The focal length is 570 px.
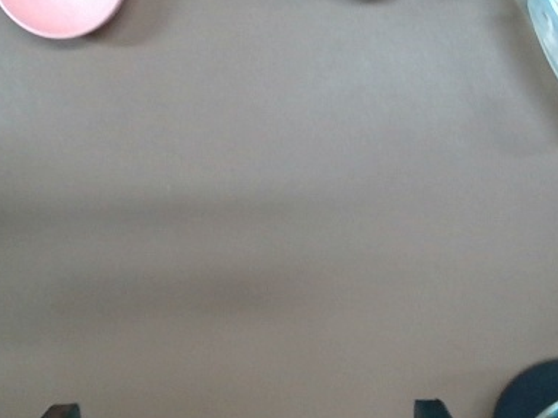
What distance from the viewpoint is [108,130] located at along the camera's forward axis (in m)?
0.60

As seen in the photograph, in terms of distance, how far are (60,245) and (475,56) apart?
482mm

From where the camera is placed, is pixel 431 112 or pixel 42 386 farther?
pixel 42 386

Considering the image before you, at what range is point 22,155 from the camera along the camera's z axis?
60.7 centimetres

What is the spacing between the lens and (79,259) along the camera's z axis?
62.2 cm

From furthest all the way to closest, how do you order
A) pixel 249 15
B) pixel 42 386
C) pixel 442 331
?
pixel 42 386 → pixel 442 331 → pixel 249 15

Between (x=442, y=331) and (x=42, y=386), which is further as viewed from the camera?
(x=42, y=386)

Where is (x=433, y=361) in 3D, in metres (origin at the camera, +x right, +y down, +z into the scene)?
(0.169, 0.167, 0.614)

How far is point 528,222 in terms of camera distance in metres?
0.58

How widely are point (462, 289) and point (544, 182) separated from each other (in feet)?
0.46

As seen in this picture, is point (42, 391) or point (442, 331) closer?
point (442, 331)

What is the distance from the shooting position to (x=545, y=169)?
0.57m

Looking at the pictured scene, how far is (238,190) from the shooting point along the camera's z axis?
1.961 feet

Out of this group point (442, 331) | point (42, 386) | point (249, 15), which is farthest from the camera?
point (42, 386)

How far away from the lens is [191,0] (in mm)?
570

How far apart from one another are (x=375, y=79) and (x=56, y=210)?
0.37 metres

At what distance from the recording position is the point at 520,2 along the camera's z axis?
1.787ft

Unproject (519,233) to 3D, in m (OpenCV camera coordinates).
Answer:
(0.252, 0.026, 0.586)

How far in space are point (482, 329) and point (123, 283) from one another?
1.295ft

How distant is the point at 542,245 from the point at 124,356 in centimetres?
47.0

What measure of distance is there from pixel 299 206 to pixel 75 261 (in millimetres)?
254

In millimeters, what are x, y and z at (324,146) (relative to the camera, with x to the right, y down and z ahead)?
(47, -65, 585)

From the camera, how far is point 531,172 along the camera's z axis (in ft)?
1.89
